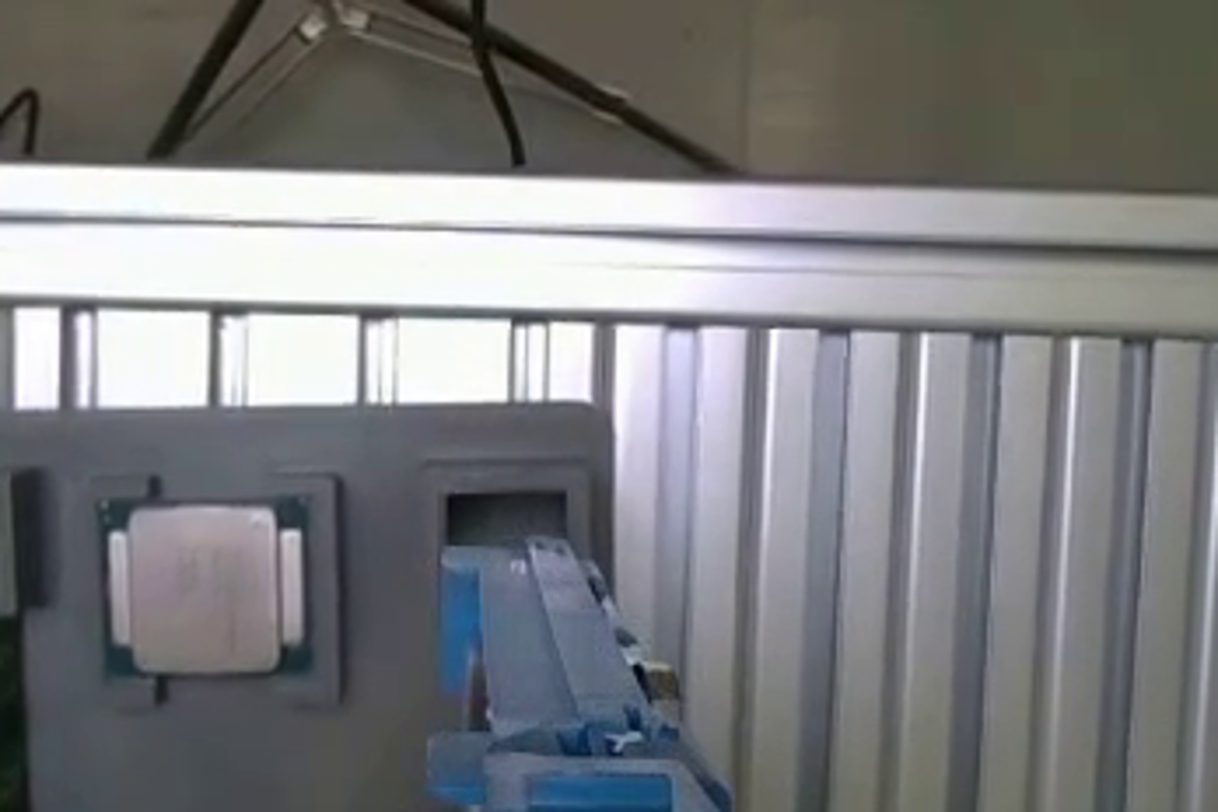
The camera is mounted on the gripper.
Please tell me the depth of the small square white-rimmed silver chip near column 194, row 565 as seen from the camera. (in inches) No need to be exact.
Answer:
14 inches
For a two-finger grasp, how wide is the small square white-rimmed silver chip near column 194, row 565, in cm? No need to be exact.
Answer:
4 centimetres
